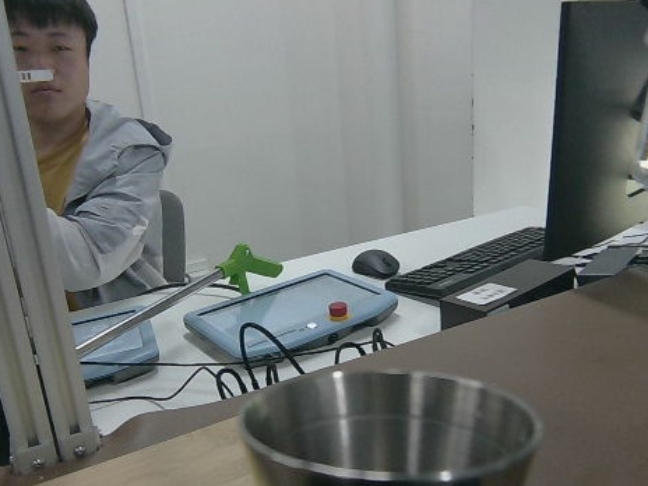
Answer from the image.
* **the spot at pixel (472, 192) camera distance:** 8 ft
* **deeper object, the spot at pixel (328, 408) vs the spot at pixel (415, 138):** The spot at pixel (415, 138)
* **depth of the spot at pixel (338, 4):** 9 ft
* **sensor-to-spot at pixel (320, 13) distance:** 9 ft
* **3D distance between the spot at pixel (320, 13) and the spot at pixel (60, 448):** 8 ft
